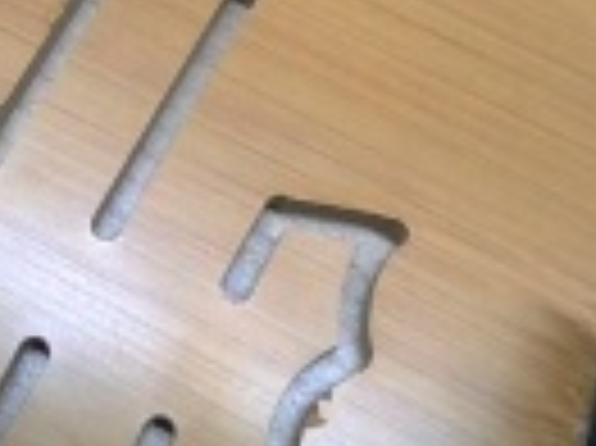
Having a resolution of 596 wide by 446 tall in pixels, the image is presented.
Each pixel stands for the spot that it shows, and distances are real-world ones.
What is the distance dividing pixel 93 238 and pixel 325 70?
1.30 inches

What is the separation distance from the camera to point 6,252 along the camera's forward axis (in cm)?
10.3

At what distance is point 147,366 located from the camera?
0.102 meters

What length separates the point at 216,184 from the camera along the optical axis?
110mm

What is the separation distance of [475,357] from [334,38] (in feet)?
0.128

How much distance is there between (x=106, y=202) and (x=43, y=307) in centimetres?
1.4

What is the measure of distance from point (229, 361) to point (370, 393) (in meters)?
0.015

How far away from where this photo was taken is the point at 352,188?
0.112 m

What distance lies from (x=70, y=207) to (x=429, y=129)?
4.1 centimetres

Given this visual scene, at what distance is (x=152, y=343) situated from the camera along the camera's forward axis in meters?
0.103

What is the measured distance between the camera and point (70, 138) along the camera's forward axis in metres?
0.108

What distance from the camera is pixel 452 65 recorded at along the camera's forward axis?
119mm

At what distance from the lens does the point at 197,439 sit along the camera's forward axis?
0.331 feet

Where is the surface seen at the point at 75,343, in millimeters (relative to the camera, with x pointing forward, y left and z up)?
(101, 23, -13)

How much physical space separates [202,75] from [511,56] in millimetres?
35

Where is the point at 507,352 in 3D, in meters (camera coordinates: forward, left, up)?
(0.110, -0.021, -0.014)

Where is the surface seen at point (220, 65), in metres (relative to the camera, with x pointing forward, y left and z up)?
(0.114, 0.009, 0.018)

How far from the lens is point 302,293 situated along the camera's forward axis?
0.353ft
